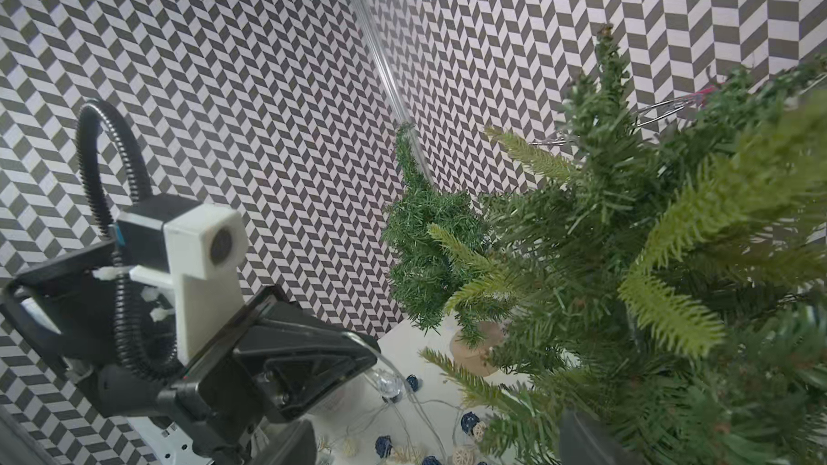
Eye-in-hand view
Give me the in-plane correction for aiming the gripper at the foliage @ x=671, y=330. Measure in millimetres. Reply in plain English.
107mm to the right and 6mm up to line up with the foliage @ x=671, y=330.

If the end effector travels 17mm straight along where it's pointed, does it stop short of the foliage @ x=671, y=330?
Yes

